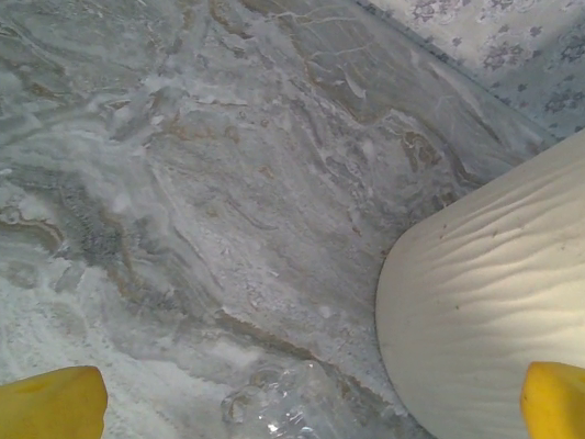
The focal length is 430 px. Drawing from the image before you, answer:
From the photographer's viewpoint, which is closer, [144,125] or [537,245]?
[537,245]

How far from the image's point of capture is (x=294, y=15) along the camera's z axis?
44.3 cm

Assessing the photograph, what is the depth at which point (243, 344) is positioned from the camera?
31.5 cm

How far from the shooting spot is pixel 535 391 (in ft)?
0.282

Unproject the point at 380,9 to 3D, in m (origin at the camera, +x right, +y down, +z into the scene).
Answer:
(0.106, -0.252, 0.516)

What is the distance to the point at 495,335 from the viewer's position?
25.4 centimetres

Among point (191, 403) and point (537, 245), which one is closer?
point (537, 245)

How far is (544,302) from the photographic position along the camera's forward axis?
22.3cm

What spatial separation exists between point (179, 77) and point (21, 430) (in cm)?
33.4

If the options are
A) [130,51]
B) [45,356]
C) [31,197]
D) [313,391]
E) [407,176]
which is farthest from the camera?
[407,176]

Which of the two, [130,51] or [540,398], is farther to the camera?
[130,51]

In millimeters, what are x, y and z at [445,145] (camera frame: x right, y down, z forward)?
(172, -83, 481)

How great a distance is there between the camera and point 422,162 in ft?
1.496

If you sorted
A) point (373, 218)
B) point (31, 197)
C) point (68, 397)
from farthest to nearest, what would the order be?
point (373, 218) > point (31, 197) > point (68, 397)

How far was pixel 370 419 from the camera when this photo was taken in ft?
1.112

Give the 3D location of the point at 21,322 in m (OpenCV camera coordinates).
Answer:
(-0.164, 0.062, 0.262)

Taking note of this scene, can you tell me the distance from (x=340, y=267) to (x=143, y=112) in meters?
0.204

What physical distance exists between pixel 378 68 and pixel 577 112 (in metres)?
0.315

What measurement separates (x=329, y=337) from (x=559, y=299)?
7.01 inches

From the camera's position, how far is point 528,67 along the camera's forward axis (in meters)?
0.536

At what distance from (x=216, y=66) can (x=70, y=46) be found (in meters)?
0.114

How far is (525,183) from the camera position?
25.4 cm

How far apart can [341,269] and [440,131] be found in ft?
0.732
